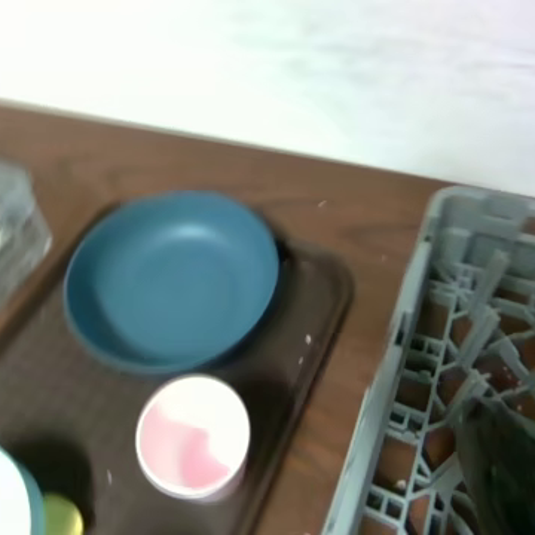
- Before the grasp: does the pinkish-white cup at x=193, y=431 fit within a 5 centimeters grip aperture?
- No.
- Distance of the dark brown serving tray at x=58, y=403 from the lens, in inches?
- I'd estimate 17.2 inches.
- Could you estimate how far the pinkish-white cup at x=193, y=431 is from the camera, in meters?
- Approximately 0.381 meters.
